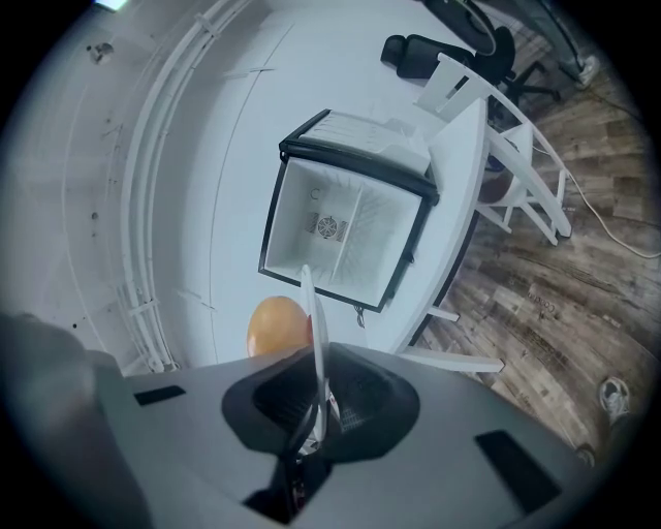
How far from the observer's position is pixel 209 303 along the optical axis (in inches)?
58.57

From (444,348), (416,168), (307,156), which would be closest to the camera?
(416,168)

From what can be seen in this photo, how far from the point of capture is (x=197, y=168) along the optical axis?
3.562 feet

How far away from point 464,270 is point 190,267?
2.592 metres

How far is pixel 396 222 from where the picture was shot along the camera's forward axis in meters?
0.558

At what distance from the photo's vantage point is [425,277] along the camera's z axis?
1.208 ft

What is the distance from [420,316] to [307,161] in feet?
1.802

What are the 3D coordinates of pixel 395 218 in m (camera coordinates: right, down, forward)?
(0.264, -0.191, 0.579)

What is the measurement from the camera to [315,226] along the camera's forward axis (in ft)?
2.204

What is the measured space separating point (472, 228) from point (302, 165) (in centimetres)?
129.7

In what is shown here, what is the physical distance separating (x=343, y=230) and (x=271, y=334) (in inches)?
23.49

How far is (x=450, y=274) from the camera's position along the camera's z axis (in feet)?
3.464

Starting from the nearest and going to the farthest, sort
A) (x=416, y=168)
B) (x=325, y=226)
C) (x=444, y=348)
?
(x=416, y=168)
(x=325, y=226)
(x=444, y=348)

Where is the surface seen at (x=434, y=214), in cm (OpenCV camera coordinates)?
(30.8, -15.3, 39.3)

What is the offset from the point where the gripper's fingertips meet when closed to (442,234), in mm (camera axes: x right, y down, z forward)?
(293, -135, 231)

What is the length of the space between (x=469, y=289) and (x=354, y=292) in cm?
95.7

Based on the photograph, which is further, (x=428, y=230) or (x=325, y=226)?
(x=325, y=226)

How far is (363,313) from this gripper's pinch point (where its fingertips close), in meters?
0.740

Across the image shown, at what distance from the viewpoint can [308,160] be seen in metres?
0.413

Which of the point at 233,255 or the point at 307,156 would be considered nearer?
the point at 307,156

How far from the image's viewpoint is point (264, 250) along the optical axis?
503 mm

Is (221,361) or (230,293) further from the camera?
(221,361)

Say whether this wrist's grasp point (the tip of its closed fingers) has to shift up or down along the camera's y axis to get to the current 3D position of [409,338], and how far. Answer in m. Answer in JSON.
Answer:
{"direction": "down", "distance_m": 0.163}

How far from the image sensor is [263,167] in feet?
3.415

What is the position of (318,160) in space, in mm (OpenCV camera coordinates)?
(-29, -310, 405)

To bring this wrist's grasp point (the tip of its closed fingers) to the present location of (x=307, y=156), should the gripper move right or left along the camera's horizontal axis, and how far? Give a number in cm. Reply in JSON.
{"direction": "left", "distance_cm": 5.5}

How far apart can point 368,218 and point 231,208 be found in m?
1.160
